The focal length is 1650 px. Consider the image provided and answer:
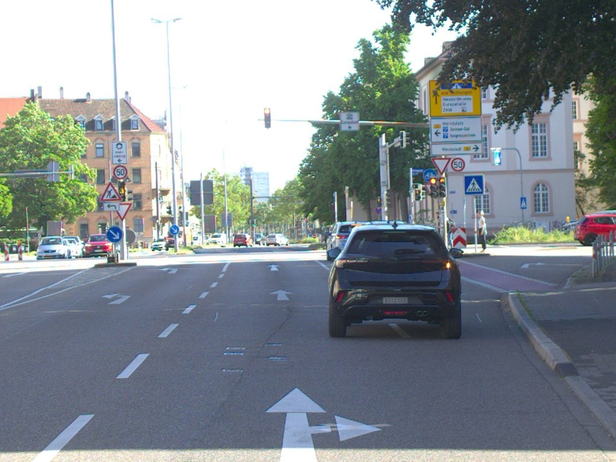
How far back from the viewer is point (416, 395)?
49.1ft

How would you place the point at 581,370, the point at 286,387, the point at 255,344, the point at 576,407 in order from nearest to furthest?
1. the point at 576,407
2. the point at 286,387
3. the point at 581,370
4. the point at 255,344

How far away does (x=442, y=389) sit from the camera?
1535 centimetres

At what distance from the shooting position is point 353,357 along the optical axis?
61.2 feet

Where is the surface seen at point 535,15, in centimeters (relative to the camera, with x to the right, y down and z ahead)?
(414, -389, 3004)

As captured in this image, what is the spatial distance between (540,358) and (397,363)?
1.82m

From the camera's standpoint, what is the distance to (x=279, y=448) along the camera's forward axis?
1133cm

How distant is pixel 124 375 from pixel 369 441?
5.48 meters

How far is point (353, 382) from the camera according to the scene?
51.9 feet

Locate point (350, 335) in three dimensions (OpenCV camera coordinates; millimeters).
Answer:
(550, 1359, 21433)

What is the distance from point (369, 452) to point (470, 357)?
26.0 ft

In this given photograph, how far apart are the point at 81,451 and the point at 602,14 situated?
817 inches

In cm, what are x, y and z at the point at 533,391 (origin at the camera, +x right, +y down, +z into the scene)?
(208, 147, 1525)

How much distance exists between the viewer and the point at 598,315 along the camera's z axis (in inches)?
961

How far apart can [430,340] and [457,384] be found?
18.7ft

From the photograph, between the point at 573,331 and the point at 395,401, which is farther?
the point at 573,331

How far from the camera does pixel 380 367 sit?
17.7 m

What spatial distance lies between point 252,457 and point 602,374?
21.2 feet

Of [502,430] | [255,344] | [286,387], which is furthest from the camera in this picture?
[255,344]

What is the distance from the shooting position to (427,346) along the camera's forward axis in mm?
20403

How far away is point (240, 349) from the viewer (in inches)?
780

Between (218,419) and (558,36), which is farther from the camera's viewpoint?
(558,36)

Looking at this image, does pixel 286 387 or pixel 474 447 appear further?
pixel 286 387
